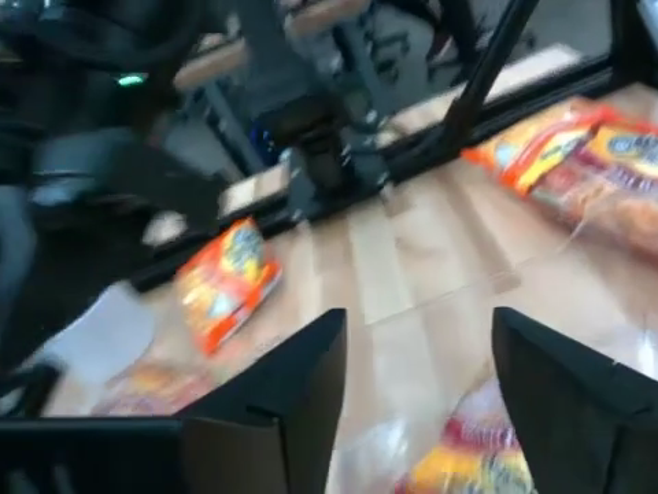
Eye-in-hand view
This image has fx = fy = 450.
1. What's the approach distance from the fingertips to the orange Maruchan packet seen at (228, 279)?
approx. 0.319 m
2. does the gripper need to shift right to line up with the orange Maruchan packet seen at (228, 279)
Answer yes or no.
no
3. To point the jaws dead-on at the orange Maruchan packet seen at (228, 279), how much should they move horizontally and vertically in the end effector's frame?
left 0.164 m, then down 0.127 m
